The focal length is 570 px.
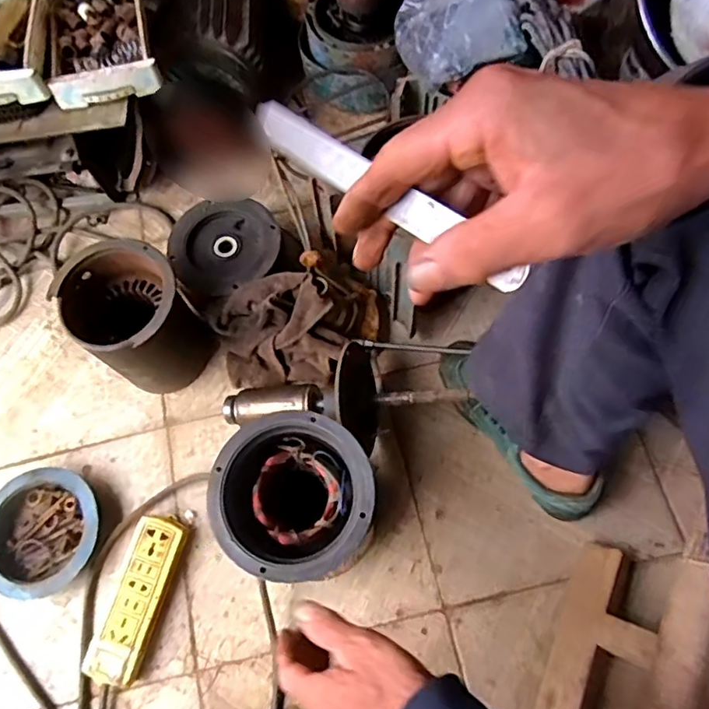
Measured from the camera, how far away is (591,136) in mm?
199

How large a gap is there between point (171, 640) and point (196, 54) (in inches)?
30.53

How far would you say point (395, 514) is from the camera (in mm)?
737

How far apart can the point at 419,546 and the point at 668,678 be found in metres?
0.31

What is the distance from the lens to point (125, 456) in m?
0.77

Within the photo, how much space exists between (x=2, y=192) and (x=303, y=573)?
818 mm

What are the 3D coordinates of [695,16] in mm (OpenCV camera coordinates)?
(453, -450, 772)

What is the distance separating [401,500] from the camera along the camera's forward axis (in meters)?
0.74

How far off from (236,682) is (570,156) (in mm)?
691

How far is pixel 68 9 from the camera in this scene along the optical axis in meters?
0.72

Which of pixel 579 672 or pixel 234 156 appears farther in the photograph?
pixel 234 156

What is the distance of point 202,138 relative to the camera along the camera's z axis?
90.1cm

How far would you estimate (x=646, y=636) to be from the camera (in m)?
0.61

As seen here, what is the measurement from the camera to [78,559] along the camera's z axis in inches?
27.87

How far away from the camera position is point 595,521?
0.72 metres

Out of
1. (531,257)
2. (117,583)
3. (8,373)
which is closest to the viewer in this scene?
(531,257)

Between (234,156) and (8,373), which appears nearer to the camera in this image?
(8,373)

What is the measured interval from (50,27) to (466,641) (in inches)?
35.89

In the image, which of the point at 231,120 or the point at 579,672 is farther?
the point at 231,120

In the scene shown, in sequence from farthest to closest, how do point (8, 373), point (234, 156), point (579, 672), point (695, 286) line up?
point (234, 156) > point (8, 373) > point (579, 672) > point (695, 286)

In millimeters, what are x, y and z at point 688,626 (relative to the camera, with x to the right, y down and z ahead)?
(264, 215, 469)

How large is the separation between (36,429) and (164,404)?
0.18 metres

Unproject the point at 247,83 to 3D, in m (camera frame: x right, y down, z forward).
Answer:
(-0.160, -0.406, 0.845)
